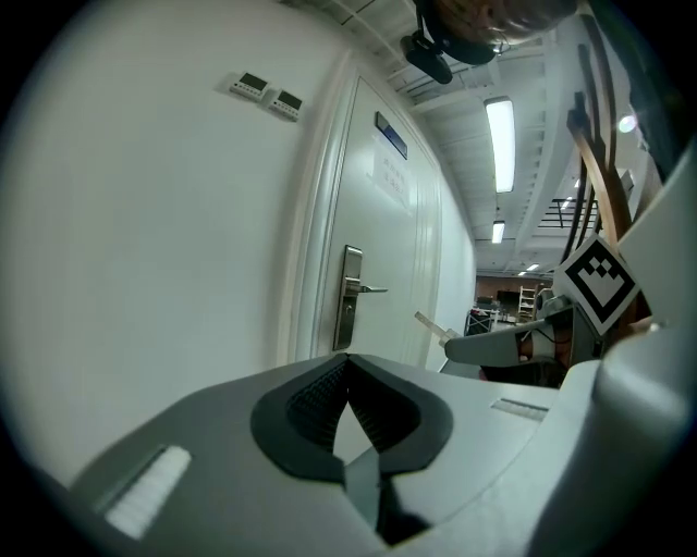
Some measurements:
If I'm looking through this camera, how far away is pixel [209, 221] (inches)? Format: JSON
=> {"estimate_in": 9.5}
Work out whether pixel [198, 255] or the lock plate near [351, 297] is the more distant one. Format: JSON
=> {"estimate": "lock plate near [351, 297]"}
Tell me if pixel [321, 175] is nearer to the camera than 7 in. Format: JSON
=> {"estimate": false}
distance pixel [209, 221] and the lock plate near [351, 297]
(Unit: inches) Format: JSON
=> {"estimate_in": 16.4}
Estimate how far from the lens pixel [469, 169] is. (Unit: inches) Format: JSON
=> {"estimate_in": 60.2}
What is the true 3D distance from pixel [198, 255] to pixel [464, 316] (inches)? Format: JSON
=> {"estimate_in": 139.0}
